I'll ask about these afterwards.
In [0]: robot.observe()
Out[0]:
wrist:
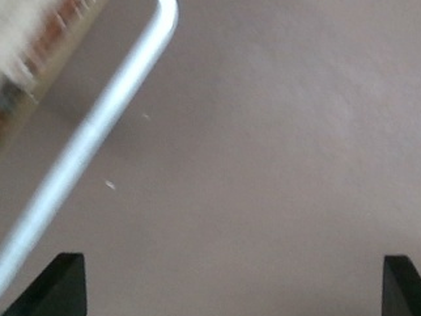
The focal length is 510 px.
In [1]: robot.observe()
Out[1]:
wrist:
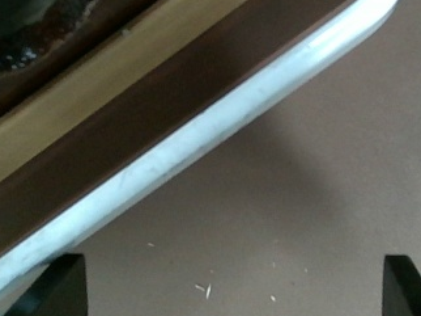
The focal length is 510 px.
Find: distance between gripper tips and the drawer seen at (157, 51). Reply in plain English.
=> About 3.1 inches straight-line.
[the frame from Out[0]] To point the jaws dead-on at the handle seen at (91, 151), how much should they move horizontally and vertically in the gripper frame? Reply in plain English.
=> Adjust 4.3 inches left and 0.1 inches up.
